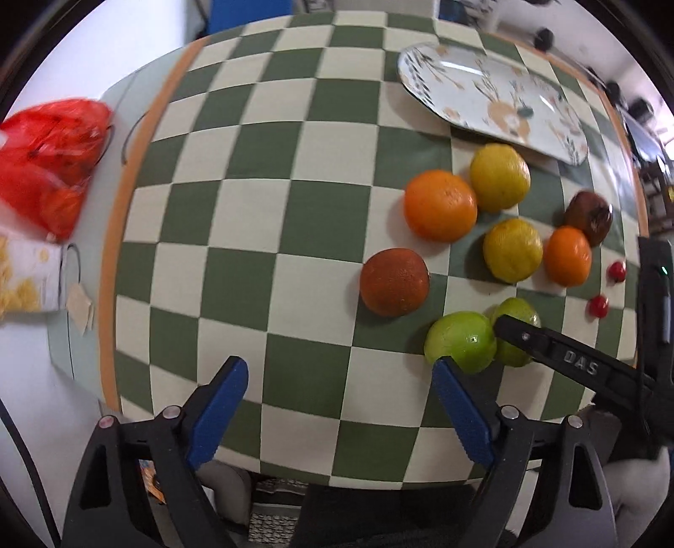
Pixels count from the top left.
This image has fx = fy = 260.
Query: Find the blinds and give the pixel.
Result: blinds not found
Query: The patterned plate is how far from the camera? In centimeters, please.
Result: 20.7
